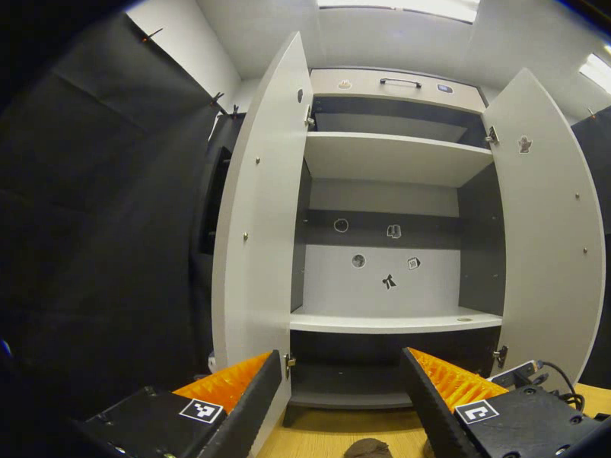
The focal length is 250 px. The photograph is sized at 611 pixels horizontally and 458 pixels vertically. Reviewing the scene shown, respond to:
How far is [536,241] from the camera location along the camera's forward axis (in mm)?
293

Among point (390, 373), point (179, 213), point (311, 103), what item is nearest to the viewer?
point (390, 373)

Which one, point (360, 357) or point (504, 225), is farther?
point (360, 357)

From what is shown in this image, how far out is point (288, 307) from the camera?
0.438 metres

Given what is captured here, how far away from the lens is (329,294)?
0.714 m

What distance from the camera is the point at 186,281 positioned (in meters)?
0.970

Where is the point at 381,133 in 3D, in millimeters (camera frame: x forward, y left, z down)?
(750, -246, -380)

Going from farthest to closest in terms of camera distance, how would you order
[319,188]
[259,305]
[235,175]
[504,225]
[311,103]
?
[319,188] → [311,103] → [504,225] → [259,305] → [235,175]

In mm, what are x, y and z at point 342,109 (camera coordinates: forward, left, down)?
(667, -98, -422)

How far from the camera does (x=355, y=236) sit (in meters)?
0.727

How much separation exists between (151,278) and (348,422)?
2.760ft

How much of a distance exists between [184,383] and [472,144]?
1.482 meters

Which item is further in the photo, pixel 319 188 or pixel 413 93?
pixel 319 188

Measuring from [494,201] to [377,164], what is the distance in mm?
342

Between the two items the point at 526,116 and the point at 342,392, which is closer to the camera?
the point at 526,116

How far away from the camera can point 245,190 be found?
252 millimetres

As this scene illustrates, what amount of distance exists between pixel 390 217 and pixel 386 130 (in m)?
0.344

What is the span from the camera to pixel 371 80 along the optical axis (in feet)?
1.929

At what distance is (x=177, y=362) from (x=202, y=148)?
1.149 m

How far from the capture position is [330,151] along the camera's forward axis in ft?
2.007

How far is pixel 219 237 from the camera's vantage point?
216 millimetres

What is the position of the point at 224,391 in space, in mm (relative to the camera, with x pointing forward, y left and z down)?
(92, 46, 90)

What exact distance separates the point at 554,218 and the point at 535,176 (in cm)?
11.2
